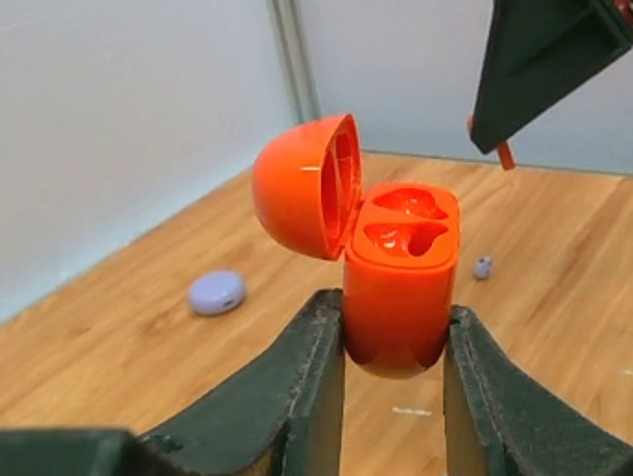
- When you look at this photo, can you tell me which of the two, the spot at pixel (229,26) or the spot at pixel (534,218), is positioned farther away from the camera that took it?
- The spot at pixel (229,26).
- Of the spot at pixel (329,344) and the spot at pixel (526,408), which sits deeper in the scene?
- The spot at pixel (329,344).
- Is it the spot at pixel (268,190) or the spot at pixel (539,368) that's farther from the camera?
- The spot at pixel (539,368).
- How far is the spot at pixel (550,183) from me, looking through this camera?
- About 28.3 inches.
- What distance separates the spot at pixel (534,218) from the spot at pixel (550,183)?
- About 3.0 inches.
